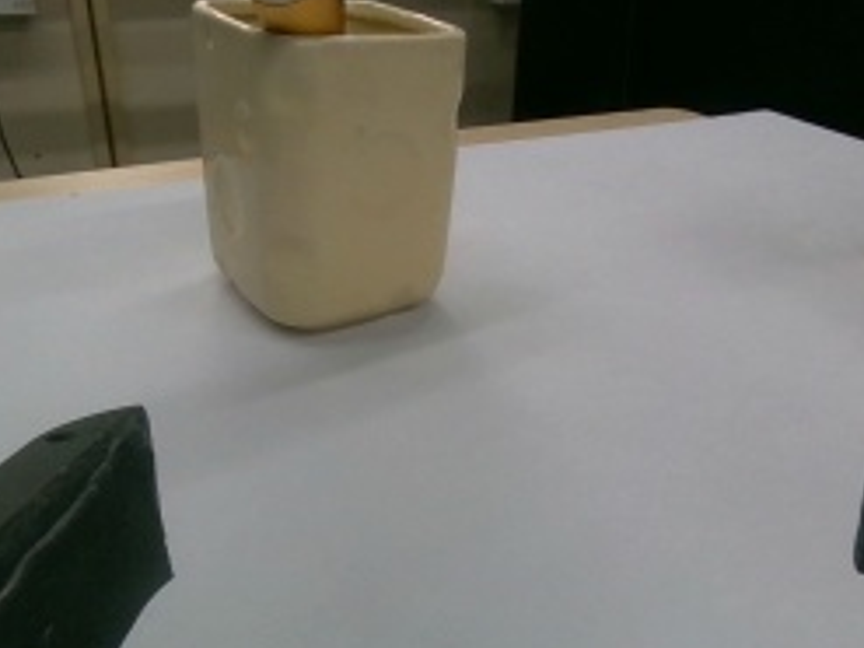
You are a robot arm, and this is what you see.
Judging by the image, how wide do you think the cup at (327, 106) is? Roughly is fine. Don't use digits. ten centimetres
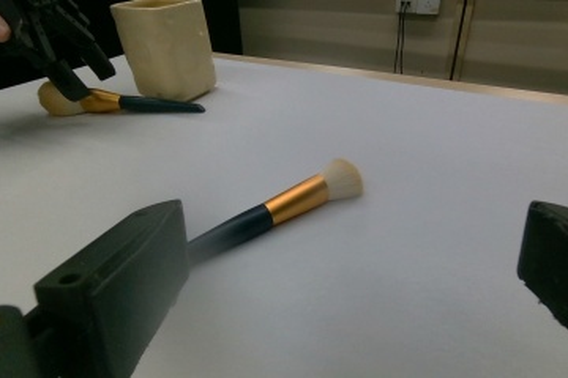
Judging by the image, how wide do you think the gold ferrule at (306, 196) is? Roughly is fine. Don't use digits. two centimetres
